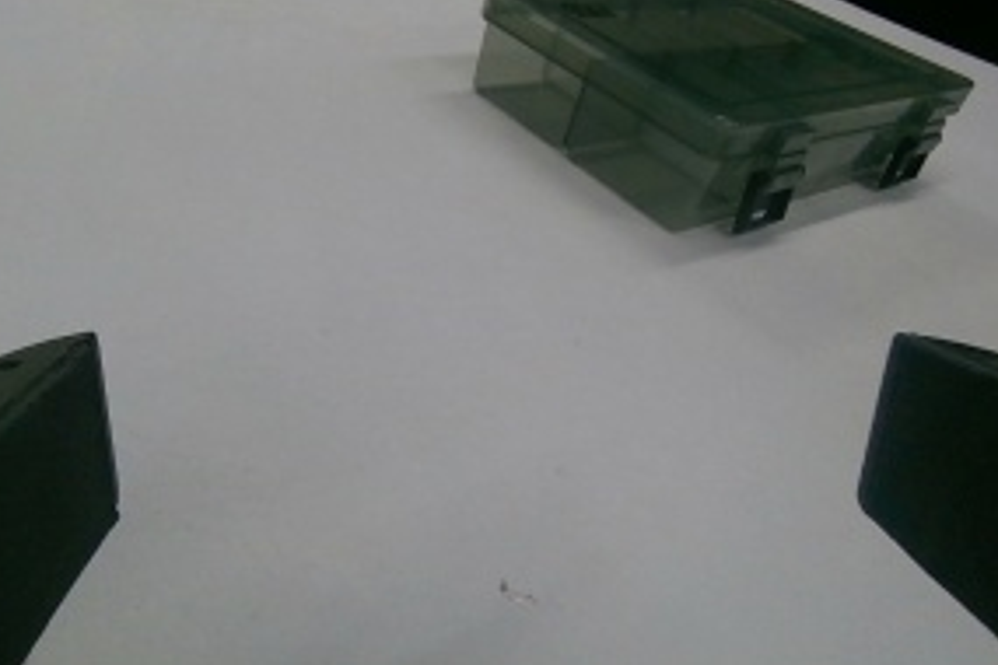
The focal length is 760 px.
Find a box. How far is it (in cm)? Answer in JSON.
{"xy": [730, 106], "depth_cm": 26.7}
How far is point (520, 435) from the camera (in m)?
0.191
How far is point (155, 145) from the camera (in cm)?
26.3
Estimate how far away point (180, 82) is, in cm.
30.1
